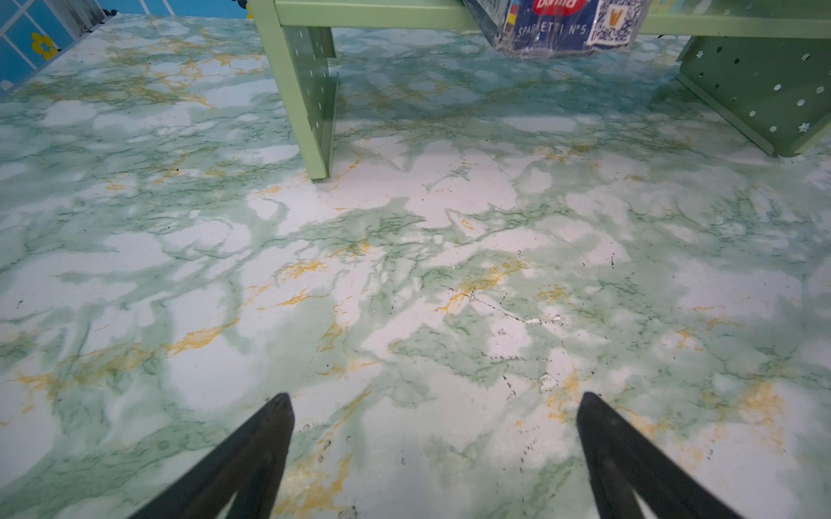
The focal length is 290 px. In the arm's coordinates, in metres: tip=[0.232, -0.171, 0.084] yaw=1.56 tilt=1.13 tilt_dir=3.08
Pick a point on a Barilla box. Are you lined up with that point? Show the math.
Barilla box: at (526, 27)
Going straight down, the gripper lands at: (418, 437)
Gap right in the image ≈ 0.034 m
Gap up in the image ≈ 0.118 m
Image right, in the arm's axes = (cos(yaw), sin(yaw)) = (cos(1.56), sin(1.56)) = (0.011, 1.000)
Image up, in the arm's axes = (-sin(yaw), cos(yaw)) = (-1.000, 0.011)
Move = gap right * image right + gap up * image up = 0.034 * (0.011, 1.000) + 0.118 * (-1.000, 0.011) = (-0.118, 0.035) m
Goal = tip + move = (0.232, -0.171) + (-0.118, 0.035) = (0.114, -0.136) m
Length of the move = sqrt((-0.118)^2 + 0.035^2) = 0.123 m
Lined up (within 0.02 m)? 0.123 >= 0.02, so no
